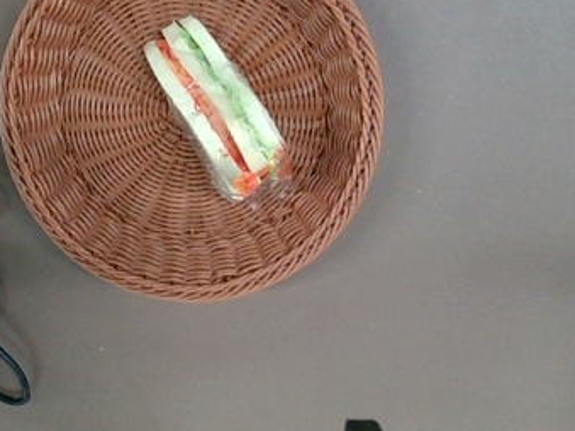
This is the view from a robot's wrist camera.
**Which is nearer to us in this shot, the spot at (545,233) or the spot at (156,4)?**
The spot at (156,4)

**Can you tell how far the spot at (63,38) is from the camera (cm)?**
Roughly 50.4 centimeters

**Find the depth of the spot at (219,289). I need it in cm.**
Roughly 52.8 centimeters

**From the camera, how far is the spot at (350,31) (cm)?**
Roughly 47.5 centimeters

